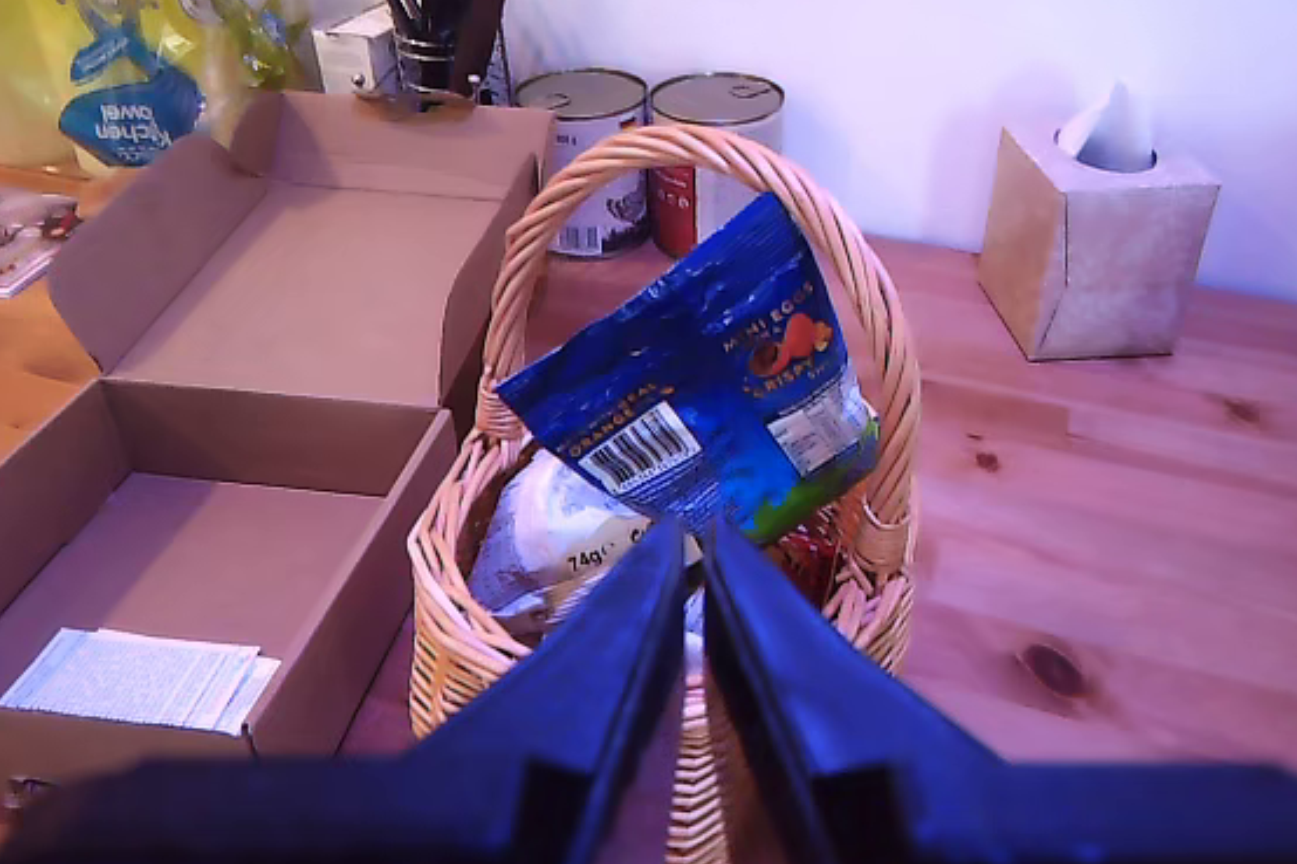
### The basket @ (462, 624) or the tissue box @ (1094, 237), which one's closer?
basket

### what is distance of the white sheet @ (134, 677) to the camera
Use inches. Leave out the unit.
18.9

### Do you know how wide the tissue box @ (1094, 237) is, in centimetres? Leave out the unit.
13.7

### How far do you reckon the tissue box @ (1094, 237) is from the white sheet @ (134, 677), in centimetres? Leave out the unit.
56.2

